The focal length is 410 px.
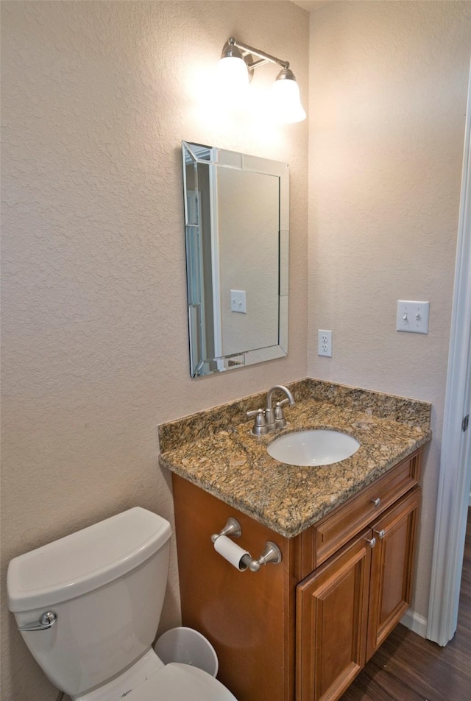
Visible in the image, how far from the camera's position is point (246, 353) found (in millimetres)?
1616

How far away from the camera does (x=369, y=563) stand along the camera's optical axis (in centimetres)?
135

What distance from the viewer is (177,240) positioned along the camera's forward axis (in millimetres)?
1333

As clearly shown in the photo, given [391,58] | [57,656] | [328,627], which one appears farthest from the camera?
[391,58]

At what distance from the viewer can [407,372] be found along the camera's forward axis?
158 cm

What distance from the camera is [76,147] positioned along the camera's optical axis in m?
1.08

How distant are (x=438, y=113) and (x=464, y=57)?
161 millimetres

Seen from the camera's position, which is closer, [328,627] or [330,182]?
[328,627]

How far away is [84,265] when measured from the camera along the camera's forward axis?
1.13 metres

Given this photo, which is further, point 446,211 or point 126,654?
point 446,211

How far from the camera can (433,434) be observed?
5.06 ft

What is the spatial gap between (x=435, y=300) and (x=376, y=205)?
422mm

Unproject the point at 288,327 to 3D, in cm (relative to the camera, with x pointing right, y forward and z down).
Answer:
(23, 179, -10)

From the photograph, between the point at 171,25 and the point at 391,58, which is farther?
the point at 391,58

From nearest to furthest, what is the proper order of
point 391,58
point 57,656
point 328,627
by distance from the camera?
point 57,656
point 328,627
point 391,58

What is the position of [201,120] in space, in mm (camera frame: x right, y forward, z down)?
(-111, 1347, -749)

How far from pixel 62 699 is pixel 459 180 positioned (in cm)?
200

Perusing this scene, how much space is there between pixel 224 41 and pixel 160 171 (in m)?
0.53

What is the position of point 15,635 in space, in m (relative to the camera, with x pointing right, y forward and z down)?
(-0.58, 1.08, 0.74)

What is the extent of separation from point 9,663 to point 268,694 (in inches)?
28.1

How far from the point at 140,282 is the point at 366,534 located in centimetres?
106

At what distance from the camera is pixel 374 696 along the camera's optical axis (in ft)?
4.75

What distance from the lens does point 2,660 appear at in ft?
3.50
